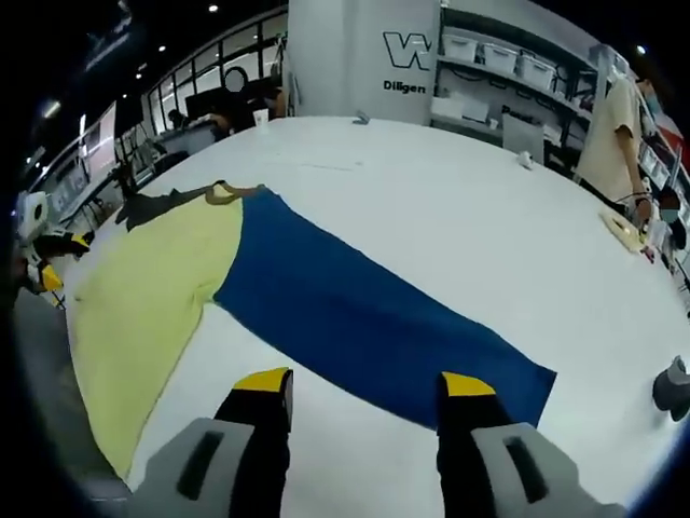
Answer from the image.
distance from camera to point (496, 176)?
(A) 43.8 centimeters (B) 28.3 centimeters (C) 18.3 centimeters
A
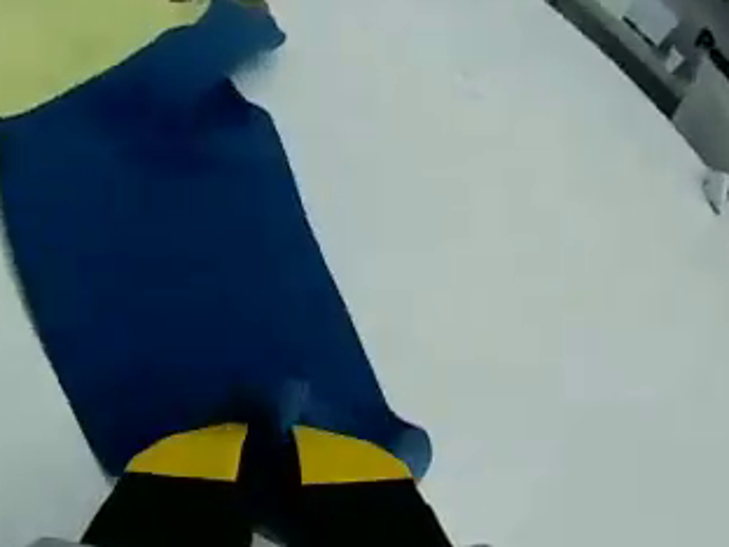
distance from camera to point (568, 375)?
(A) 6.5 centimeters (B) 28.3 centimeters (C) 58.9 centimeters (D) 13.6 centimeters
B
